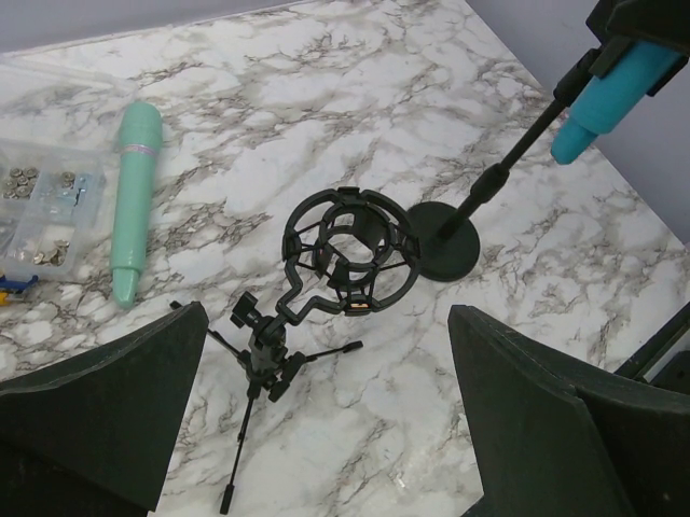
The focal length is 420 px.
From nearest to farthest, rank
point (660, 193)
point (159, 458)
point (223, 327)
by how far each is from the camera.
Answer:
point (159, 458), point (223, 327), point (660, 193)

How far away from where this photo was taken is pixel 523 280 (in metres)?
0.550

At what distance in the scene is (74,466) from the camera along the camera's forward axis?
0.253 ft

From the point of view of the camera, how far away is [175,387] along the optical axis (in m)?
0.122

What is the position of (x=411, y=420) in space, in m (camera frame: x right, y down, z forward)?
(0.066, 0.164, 0.440)

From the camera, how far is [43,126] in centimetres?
47.7

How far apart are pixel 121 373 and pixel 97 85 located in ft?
1.815

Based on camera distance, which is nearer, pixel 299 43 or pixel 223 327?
pixel 223 327

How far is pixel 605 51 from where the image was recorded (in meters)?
0.255

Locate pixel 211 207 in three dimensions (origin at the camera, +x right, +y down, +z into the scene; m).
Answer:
(-0.157, -0.065, 0.485)

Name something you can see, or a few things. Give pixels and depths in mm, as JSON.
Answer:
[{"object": "mint green microphone", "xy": [135, 194], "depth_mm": 435}]

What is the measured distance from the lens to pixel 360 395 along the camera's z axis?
438mm

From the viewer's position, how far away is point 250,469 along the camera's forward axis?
0.386m

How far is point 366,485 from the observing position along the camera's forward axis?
404 millimetres

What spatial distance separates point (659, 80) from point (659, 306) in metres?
0.449

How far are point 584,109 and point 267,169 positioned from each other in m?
0.357

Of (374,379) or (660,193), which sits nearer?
(374,379)

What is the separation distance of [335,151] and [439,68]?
0.880ft
